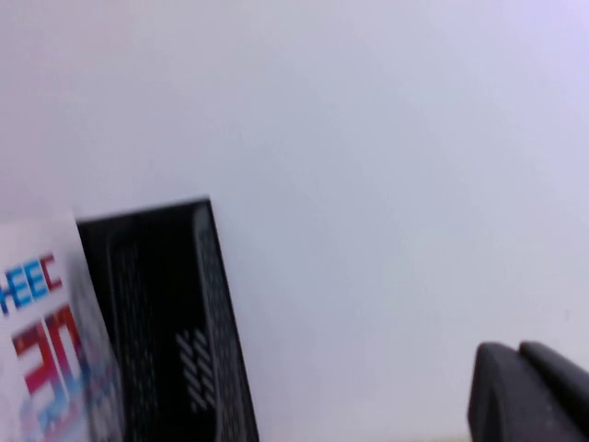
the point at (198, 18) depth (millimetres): 470
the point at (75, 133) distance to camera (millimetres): 488
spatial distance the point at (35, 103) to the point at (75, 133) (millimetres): 43
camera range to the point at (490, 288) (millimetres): 483
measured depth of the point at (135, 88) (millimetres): 480
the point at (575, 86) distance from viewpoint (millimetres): 460
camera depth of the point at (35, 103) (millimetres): 487
